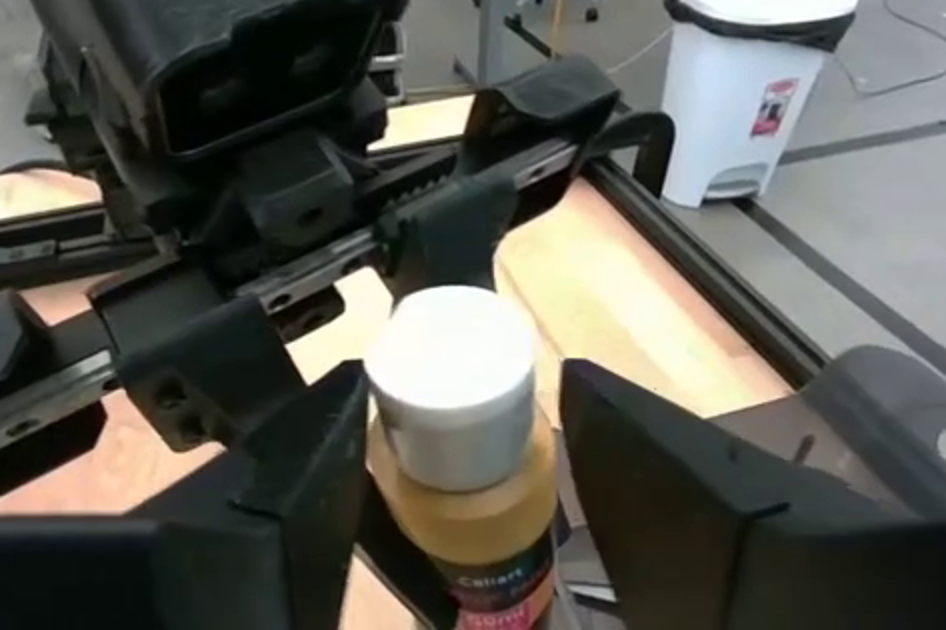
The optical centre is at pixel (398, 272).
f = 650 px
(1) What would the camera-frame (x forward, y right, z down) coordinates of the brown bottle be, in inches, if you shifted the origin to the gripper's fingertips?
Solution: (-0.7, -0.1, 0.2)
